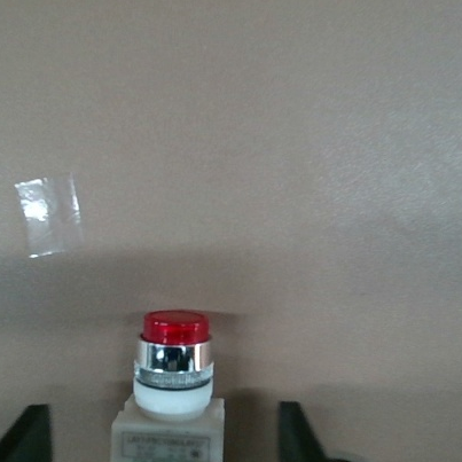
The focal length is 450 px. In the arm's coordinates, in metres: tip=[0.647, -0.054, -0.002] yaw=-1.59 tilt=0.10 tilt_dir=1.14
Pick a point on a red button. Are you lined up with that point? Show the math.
Red button: pixel (169, 423)
Where the gripper would land: (166, 418)
Offset right in the image ≈ 0.004 m
Offset up in the image ≈ 0.005 m
Image right, in the arm's axes = (cos(yaw), sin(yaw)) = (cos(-1.59), sin(-1.59)) = (-0.019, -1.000)
Image up, in the arm's axes = (-sin(yaw), cos(yaw)) = (1.000, -0.019)
Move = offset right × image right + offset up × image up = 0.004 × (-0.019, -1.000) + 0.005 × (1.000, -0.019) = (0.005, -0.004) m
Goal = tip + move = (0.647, -0.054) + (0.005, -0.004) = (0.652, -0.058) m
Distance to move = √(0.005² + (-0.004)²) = 0.006 m
Lined up (within 0.02 m)? 0.006 < 0.02, so yes
